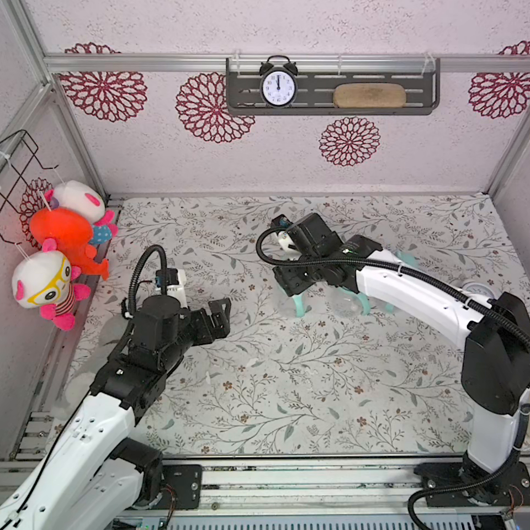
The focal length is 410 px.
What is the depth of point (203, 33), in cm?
90.9
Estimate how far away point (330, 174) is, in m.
1.237
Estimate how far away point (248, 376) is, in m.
0.894
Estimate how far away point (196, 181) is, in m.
1.236
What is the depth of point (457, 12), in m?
0.881
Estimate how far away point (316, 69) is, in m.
0.943
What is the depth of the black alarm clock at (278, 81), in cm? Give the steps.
Edge pixels: (278, 54), (278, 108)
True span ~ 12.6 cm
Span in pixels = 108 - 54 = 54 px
Depth = focal length * true span / span in pixels = 410 * 12.6 / 54 = 95.7 cm
